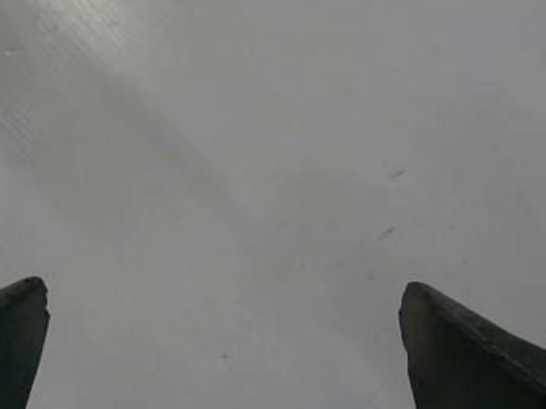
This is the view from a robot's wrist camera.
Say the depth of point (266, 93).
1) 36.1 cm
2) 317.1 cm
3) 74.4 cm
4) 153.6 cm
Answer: 1
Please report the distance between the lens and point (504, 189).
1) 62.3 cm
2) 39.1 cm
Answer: 2
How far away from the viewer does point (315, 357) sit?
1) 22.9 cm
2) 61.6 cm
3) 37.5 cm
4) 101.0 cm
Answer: 3
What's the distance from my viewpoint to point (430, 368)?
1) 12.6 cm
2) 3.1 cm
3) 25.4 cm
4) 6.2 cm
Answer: 1
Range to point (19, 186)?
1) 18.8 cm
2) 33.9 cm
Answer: 2
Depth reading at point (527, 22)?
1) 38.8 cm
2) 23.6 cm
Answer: 1
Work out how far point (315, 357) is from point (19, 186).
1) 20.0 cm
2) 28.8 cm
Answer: 1
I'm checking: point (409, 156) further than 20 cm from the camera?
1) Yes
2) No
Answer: 1
